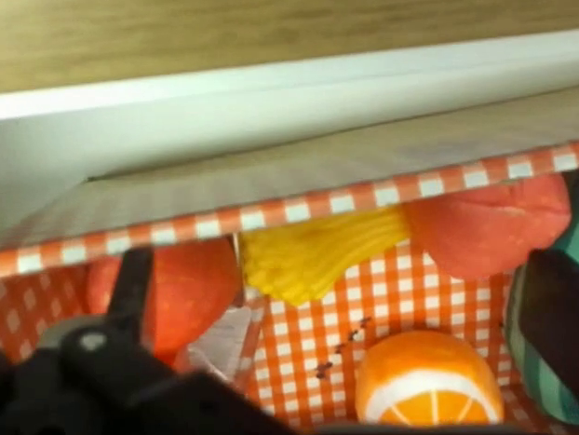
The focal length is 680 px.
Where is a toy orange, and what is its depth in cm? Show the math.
Pixel: (426, 372)
Edge pixels: (356, 378), (494, 378)
Size in the image = 494 − 356 = 138 px
Actual size ≈ 5.3 cm
Depth = focal length × actual size / size in the image = 680 × 5.3 / 138 = 26.1 cm
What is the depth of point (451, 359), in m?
0.263
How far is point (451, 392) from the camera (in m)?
0.258
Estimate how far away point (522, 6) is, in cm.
11.2
